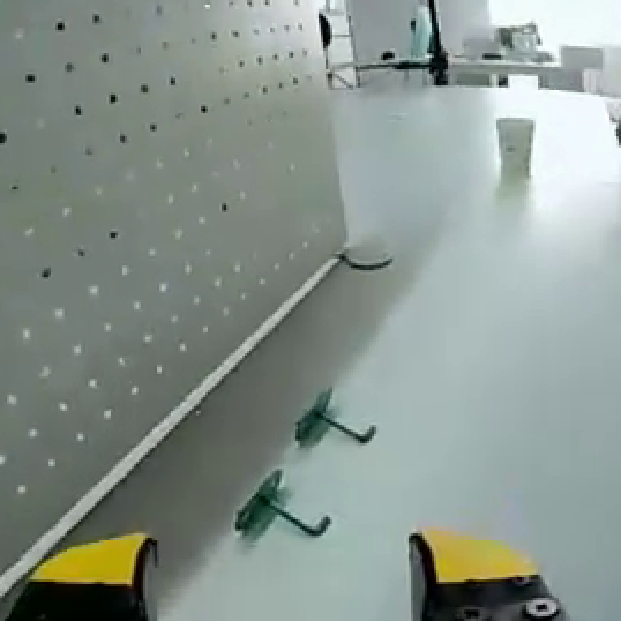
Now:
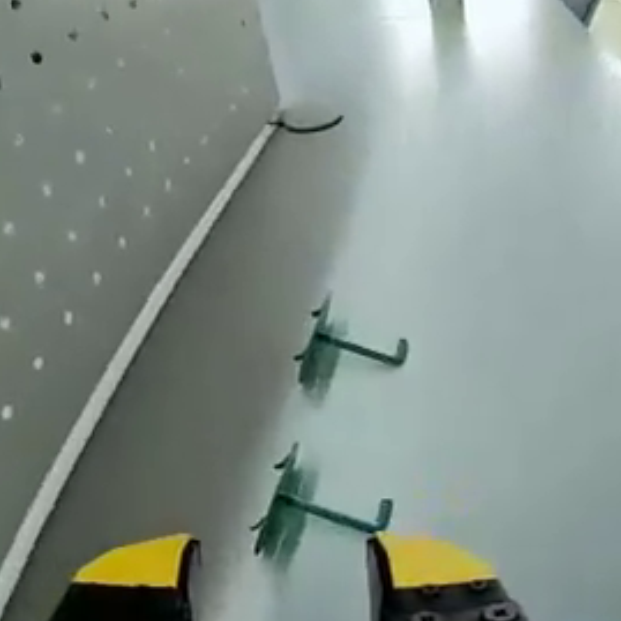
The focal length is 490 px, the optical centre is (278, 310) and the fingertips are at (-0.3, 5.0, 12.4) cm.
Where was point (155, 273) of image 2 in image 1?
[200, 375]
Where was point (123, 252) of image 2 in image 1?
[183, 348]
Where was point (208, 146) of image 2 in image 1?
[279, 272]
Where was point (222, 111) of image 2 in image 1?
[296, 246]
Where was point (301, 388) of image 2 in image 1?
[296, 444]
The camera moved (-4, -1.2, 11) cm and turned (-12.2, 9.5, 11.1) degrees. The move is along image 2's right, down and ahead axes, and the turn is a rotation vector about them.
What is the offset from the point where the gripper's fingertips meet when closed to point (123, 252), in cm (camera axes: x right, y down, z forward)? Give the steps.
Match in image 1: (183, 348)
Lens distortion: too large to triangulate
Depth by eye ≈ 23.7 cm
Right of the camera ≈ -7.8 cm
Down from the camera ≈ -2.9 cm
Offset = (right, down, depth) − fingertips = (-7.8, -2.9, 23.7) − (-0.3, 5.0, 12.4) = (-7.5, -7.9, 11.3) cm
Is that point where the fingertips would close? no
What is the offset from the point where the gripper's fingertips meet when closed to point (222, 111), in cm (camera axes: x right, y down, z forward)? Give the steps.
Match in image 1: (296, 246)
Lens distortion: too large to triangulate
Depth by eye ≈ 31.6 cm
Right of the camera ≈ -3.8 cm
Down from the camera ≈ -13.6 cm
Offset = (right, down, depth) − fingertips = (-3.8, -13.6, 31.6) − (-0.3, 5.0, 12.4) = (-3.5, -18.6, 19.2) cm
Is that point where the fingertips would close? no
